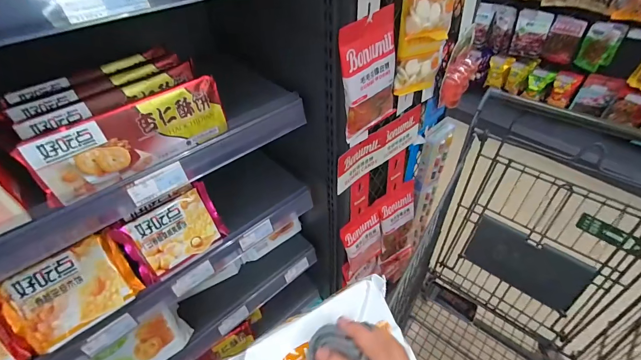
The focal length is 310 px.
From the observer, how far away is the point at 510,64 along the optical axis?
1887 mm

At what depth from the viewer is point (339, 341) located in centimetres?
28.1

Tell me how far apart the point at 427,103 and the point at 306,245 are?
1.569 feet

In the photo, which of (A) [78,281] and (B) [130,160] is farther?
(A) [78,281]

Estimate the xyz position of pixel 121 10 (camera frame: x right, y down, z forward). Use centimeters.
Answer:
(-20.0, -17.0, 31.1)

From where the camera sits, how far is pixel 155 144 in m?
0.416

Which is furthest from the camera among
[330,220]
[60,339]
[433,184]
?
[433,184]

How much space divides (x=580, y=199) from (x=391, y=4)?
616 mm

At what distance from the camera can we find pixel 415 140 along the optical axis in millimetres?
771

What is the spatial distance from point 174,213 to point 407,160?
54.7 cm

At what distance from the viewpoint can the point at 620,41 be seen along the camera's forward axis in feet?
4.925

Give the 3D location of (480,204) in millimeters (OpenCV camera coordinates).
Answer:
(436, 67, 852)

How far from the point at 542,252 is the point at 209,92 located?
2.859ft

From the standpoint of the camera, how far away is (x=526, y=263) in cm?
86.9

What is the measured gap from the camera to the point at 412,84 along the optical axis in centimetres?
58.4

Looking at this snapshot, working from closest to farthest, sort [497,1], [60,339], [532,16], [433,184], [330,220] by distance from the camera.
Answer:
[60,339]
[330,220]
[433,184]
[532,16]
[497,1]

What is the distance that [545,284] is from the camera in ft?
2.822

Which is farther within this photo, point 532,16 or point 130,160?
point 532,16

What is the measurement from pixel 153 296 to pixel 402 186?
607 mm

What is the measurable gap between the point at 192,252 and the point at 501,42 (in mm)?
2162

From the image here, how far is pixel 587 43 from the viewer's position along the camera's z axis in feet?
5.286

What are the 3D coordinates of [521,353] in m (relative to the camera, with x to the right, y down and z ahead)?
(0.543, 0.467, 0.848)

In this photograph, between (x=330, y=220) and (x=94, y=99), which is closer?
(x=94, y=99)
